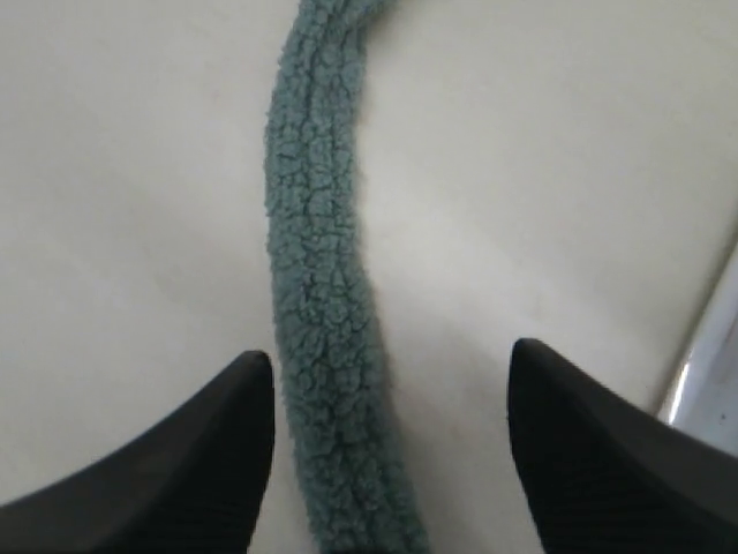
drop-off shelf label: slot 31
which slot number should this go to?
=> it should go to slot 31.
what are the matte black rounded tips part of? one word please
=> gripper
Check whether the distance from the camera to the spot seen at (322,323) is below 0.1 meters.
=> No.
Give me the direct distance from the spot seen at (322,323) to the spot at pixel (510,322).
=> The estimated distance from the spot at pixel (510,322) to the spot seen at (322,323) is 0.060 meters.
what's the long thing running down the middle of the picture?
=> a fuzzy teal strip of fabric
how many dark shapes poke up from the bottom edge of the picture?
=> two of them
